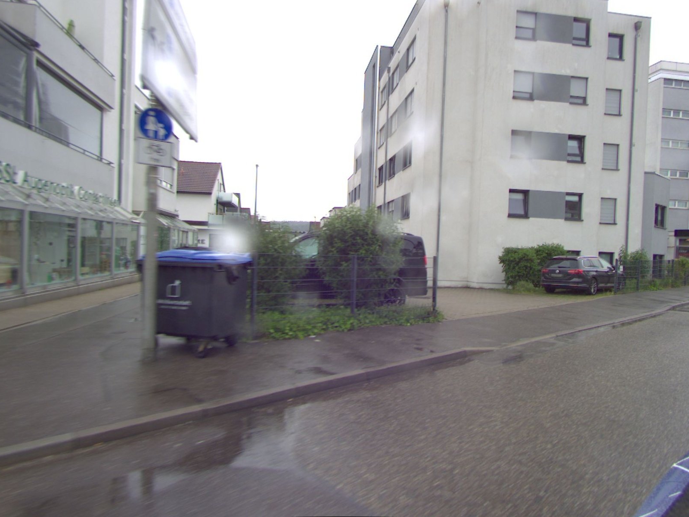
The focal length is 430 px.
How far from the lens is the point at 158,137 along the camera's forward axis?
513 centimetres

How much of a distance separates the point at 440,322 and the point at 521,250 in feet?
37.5

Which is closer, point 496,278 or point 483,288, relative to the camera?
point 483,288

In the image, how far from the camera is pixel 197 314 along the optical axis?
5.36m

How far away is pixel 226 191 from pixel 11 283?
33933mm

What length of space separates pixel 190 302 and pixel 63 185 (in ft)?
29.3

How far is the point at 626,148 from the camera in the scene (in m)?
22.9

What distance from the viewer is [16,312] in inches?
352

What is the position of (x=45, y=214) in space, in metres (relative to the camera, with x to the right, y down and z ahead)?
(-7.97, -1.13, 11.35)

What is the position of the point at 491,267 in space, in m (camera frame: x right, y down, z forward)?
(7.22, 0.44, 21.08)

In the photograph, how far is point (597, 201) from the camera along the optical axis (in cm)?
2170

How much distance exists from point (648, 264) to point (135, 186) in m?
25.1

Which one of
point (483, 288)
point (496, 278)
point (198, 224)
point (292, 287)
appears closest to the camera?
point (292, 287)

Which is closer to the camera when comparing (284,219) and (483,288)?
(284,219)

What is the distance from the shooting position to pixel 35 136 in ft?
38.9

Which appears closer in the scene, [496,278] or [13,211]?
[13,211]

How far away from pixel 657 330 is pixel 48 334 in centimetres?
1153

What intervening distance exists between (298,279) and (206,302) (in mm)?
3515

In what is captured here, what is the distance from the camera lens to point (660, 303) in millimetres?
13521

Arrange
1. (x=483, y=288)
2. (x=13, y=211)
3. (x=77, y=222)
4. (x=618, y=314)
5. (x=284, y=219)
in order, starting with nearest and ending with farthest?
(x=284, y=219) < (x=13, y=211) < (x=618, y=314) < (x=77, y=222) < (x=483, y=288)

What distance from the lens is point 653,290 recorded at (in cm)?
1779

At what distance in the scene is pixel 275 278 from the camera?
26.0 ft

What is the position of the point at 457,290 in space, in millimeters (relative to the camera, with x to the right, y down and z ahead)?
(4934, 1357, 18775)
